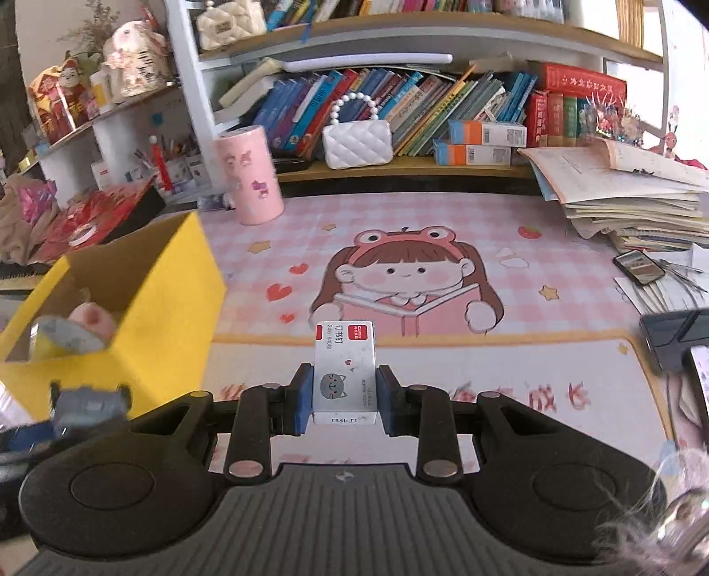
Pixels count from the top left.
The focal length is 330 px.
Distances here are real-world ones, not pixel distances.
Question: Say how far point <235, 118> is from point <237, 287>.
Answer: Close to 43.0 cm.

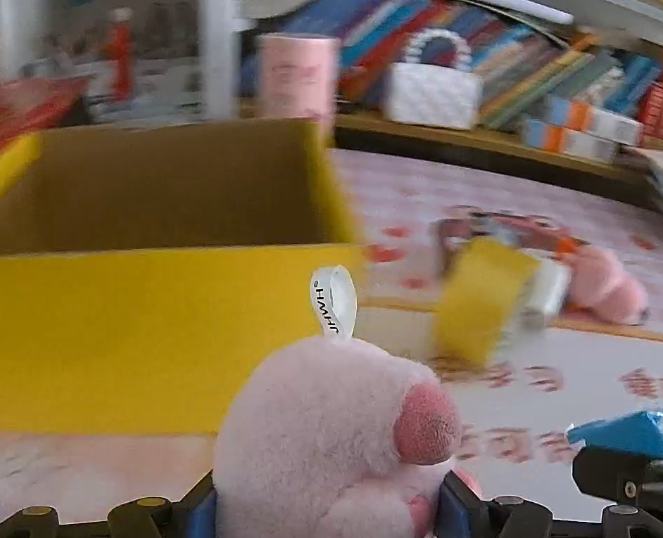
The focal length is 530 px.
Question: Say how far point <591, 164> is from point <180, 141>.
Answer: Close to 58.7 cm.

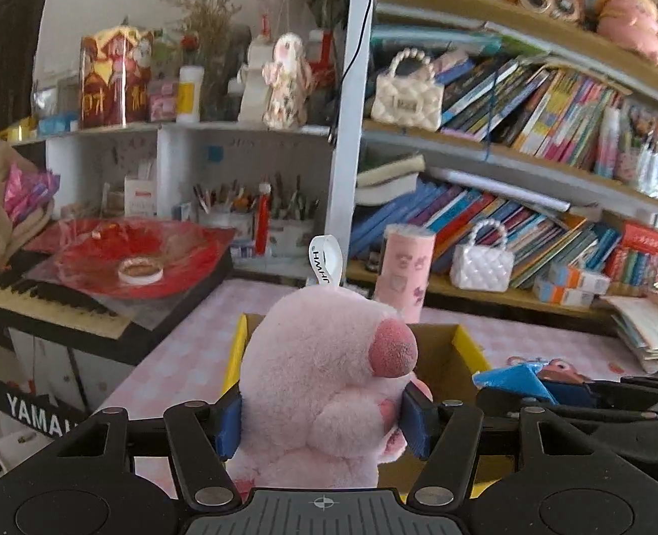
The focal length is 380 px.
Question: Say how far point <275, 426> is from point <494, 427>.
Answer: Close to 6.7 cm.

